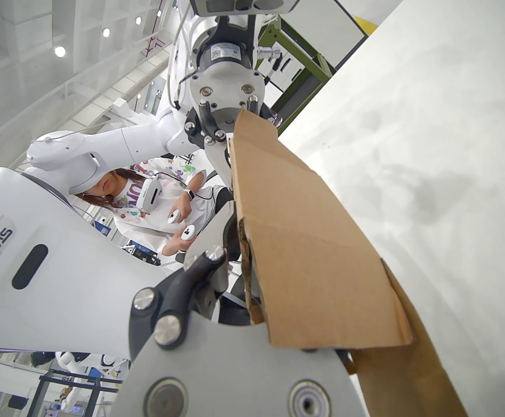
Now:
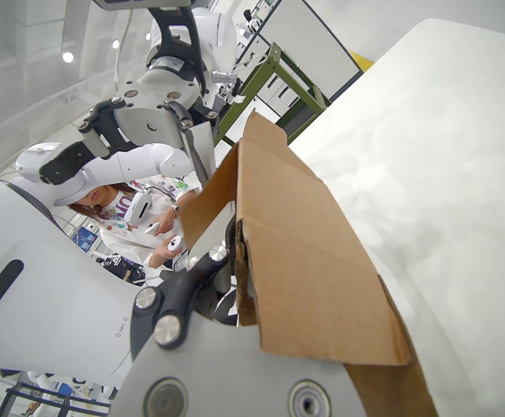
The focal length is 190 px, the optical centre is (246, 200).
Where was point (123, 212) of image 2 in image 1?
[134, 200]
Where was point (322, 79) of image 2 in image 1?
[326, 46]
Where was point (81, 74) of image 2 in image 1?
[75, 68]
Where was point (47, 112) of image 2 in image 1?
[47, 110]
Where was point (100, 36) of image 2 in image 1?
[89, 26]
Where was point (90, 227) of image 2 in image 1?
[102, 221]
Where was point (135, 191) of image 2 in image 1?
[144, 178]
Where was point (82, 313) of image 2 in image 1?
[109, 293]
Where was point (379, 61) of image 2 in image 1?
[388, 18]
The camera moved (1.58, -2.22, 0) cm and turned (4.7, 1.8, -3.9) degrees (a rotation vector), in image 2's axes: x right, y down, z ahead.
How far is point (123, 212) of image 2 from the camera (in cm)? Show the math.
Match in image 1: (134, 200)
Lens distortion: small
Without the rotation = (134, 200) rotated by (-4.7, -1.8, 3.9) degrees = (125, 208)
Disparity in y = 208 - 212 = -4 px, too small to triangulate
Estimated depth ~ 85.0 cm
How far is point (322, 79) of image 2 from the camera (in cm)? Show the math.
Match in image 1: (326, 46)
Lens distortion: too large to triangulate
Estimated depth ~ 124.0 cm
